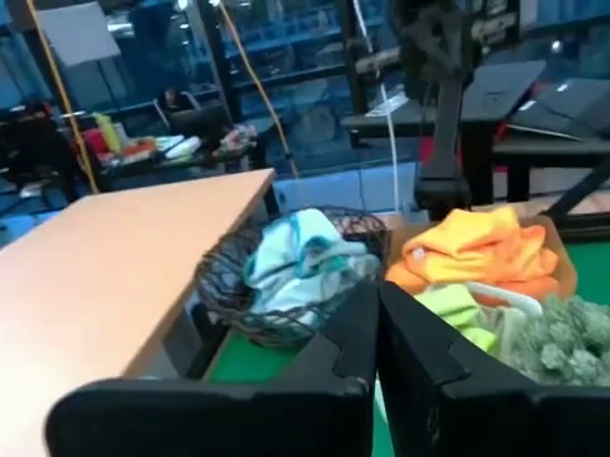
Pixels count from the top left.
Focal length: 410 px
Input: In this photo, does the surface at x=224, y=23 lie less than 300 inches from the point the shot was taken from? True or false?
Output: true
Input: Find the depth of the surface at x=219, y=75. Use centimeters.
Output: 338.6 centimeters
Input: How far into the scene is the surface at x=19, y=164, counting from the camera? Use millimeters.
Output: 2291 millimeters
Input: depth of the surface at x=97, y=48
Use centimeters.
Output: 325.6 centimeters
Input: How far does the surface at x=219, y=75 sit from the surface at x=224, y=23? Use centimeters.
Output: 39.8 centimeters
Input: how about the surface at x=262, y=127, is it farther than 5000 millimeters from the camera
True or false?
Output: false
